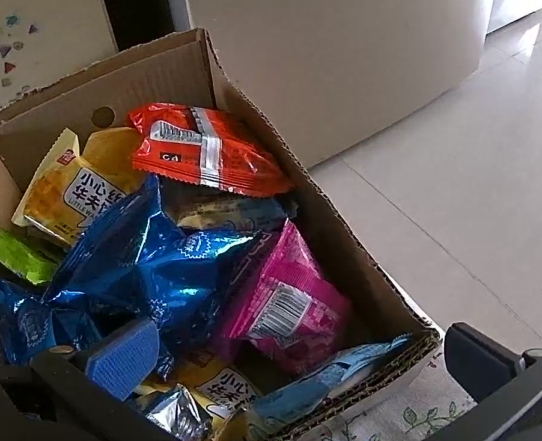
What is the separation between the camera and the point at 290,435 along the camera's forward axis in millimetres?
150

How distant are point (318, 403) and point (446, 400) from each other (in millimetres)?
120

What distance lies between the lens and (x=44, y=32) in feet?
1.408

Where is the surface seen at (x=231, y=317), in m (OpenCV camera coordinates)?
(-0.018, 0.044, 0.203)

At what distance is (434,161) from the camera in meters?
0.728

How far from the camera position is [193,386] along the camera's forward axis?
21.1 cm

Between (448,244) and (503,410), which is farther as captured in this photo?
(448,244)

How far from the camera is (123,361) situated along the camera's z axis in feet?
0.347

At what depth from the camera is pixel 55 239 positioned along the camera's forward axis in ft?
0.769

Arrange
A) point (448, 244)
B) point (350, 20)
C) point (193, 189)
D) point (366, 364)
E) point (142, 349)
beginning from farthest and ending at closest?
point (448, 244) > point (350, 20) > point (193, 189) > point (366, 364) > point (142, 349)

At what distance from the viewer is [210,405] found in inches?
7.63

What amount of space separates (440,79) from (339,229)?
26.39 inches

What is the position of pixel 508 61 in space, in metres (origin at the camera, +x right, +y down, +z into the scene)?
(0.567, -0.388, 0.922)

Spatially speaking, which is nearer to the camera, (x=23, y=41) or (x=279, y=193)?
(x=279, y=193)

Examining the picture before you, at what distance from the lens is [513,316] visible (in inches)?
21.39

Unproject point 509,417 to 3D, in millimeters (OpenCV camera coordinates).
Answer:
(39, 33, 62)

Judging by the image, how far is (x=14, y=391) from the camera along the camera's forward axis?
7.8 cm

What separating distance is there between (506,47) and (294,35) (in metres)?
0.752

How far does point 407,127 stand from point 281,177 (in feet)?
1.939

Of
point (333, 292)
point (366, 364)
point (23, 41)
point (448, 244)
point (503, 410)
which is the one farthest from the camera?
point (448, 244)

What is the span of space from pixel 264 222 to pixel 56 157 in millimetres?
136

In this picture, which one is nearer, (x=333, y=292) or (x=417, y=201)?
(x=333, y=292)

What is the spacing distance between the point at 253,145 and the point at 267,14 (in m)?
0.279
